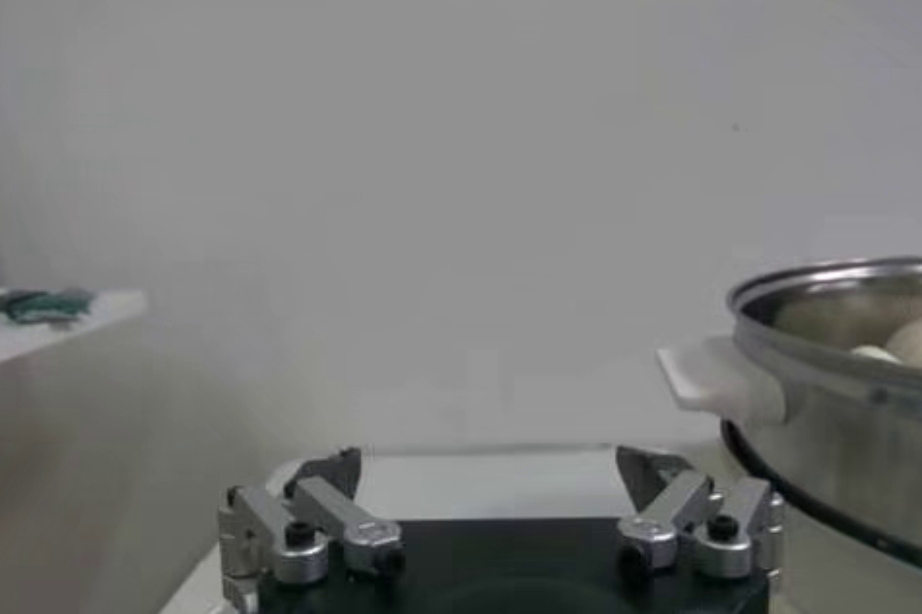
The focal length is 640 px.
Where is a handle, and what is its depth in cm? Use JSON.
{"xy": [717, 383], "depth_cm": 28.6}
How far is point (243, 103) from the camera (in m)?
0.648
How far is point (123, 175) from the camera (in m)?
0.676
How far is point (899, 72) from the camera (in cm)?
58.2
